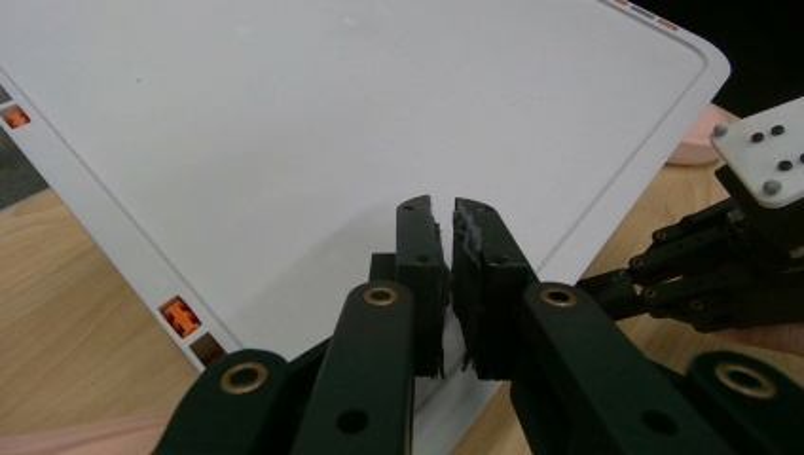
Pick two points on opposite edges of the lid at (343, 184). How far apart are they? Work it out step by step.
Actual size ≈ 17.4 cm
Edges: (52, 184), (647, 184)
Apparent size = 647 − 52 = 595 px
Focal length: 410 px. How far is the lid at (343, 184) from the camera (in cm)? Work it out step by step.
Depth = focal length × actual size ÷ apparent size = 410 × 17.4 ÷ 595 = 12.0 cm
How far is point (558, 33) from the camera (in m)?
0.183
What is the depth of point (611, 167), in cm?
13.7
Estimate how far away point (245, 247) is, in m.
0.106
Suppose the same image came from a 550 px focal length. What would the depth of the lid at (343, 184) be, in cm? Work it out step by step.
Depth = focal length × actual size ÷ apparent size = 550 × 17.4 ÷ 595 = 16.1 cm
